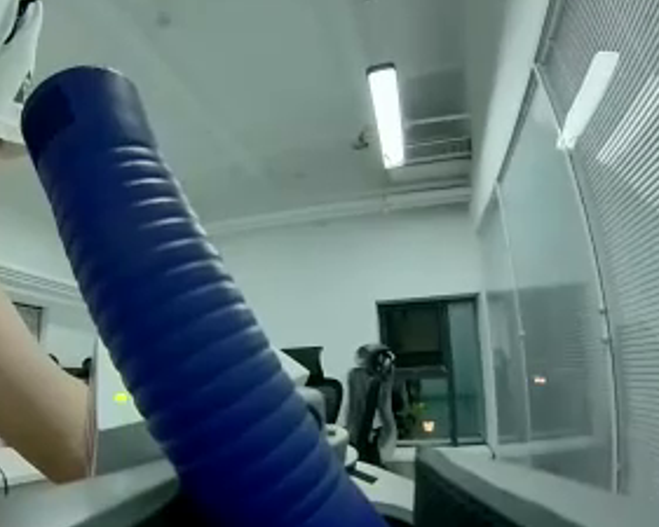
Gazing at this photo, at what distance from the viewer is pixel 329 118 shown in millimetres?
3825

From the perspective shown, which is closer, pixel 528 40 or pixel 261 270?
pixel 528 40

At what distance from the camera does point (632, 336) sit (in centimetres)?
103.6

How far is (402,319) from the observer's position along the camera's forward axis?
434.0 centimetres

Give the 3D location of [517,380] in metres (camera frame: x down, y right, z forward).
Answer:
(1.009, 1.628, 2.760)

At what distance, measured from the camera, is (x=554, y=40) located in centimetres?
143.9

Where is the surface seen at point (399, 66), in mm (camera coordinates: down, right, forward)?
(-1919, 686, 3154)

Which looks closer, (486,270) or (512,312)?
(512,312)

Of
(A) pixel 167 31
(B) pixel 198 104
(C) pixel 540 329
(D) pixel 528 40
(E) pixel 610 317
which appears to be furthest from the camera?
(B) pixel 198 104

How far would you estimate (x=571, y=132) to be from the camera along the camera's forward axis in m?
1.473

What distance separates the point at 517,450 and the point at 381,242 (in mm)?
2824

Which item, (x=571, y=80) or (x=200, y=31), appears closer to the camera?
(x=571, y=80)

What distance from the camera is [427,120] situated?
3651 millimetres

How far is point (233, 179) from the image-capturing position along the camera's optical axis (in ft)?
15.829

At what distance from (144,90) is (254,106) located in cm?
118.0

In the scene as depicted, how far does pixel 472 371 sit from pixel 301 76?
383.0cm

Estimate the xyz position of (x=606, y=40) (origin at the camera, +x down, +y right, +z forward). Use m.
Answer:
(-0.844, 1.042, 1.003)

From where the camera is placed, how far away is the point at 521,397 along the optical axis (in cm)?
254.8

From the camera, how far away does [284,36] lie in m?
2.814

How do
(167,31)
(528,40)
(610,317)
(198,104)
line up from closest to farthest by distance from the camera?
(610,317), (528,40), (167,31), (198,104)

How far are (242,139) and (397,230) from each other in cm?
224.1

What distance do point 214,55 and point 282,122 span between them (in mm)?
1121

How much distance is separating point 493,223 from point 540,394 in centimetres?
187.6
